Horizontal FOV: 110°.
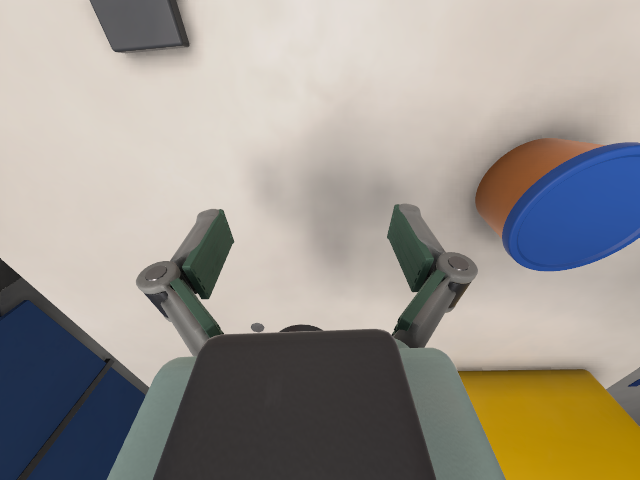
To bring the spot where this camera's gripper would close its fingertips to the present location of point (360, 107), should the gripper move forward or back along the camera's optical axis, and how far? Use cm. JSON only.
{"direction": "forward", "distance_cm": 4.3}

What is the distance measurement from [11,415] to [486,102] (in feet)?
4.294

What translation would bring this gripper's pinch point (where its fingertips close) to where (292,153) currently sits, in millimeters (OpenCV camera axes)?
(-19, -67, 64)

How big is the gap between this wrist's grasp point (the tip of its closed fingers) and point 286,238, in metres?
0.122

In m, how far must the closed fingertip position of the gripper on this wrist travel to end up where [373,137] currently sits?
0.108

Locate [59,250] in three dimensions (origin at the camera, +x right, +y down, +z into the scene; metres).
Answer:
(-0.312, 0.013, 0.270)

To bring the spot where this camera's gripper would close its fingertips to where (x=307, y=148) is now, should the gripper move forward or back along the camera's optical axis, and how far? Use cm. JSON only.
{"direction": "forward", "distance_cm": 6.2}

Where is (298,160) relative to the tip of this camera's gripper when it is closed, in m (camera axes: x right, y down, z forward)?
(-0.014, -0.061, 0.068)

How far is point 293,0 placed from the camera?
145mm

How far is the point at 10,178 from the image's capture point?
0.717ft

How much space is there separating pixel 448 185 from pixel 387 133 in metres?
0.080

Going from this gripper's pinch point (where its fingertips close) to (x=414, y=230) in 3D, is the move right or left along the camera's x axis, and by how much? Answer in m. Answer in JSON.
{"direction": "right", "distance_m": 0.052}

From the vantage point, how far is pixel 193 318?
0.076 metres

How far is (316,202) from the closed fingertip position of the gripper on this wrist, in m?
0.096

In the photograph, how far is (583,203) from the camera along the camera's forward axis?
0.154 meters

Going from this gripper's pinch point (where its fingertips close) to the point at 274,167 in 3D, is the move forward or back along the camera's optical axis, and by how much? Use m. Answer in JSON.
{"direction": "forward", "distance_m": 0.072}

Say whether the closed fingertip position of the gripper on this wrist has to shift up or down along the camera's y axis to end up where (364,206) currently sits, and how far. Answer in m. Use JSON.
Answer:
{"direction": "up", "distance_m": 0.024}

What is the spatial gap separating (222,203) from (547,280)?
1.312 ft

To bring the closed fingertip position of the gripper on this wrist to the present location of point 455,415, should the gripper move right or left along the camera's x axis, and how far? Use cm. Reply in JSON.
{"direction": "right", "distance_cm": 3.3}

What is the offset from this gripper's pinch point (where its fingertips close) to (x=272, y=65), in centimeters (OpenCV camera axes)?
(-2.9, -11.7, 2.9)
